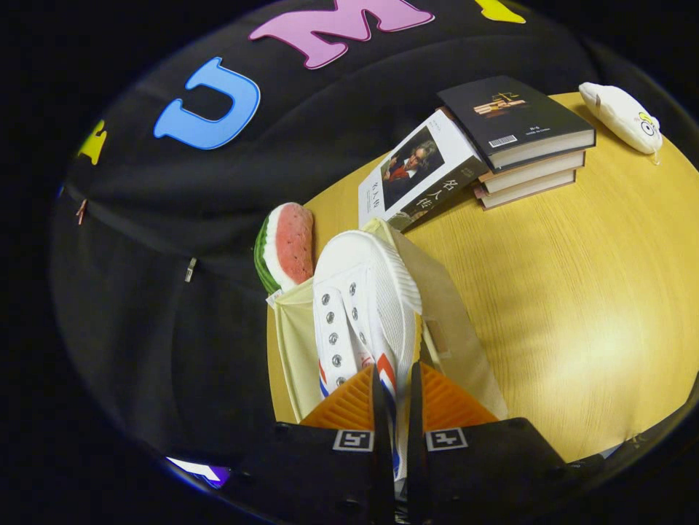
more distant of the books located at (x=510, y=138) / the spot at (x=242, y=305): The spot at (x=242, y=305)
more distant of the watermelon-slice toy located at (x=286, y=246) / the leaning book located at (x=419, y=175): The watermelon-slice toy
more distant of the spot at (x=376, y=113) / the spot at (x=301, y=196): The spot at (x=301, y=196)
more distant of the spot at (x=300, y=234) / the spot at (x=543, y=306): The spot at (x=300, y=234)
